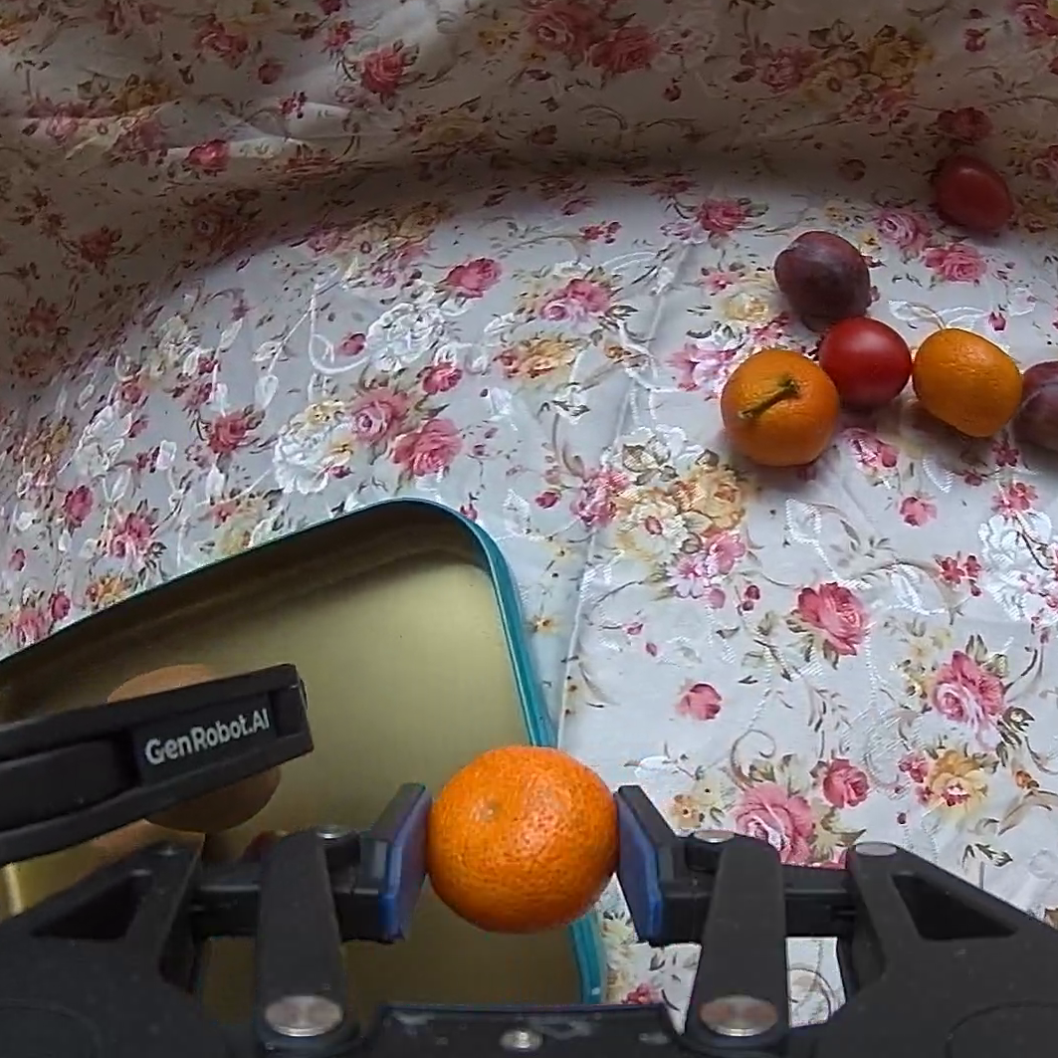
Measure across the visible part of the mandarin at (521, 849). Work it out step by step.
Actual size: about 3.3 cm
Opposite edges: (521, 745), (521, 934)
Size in pixels = 934 - 745 = 189 px
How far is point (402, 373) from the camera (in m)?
0.315
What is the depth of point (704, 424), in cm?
27.6
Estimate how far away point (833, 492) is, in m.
0.258
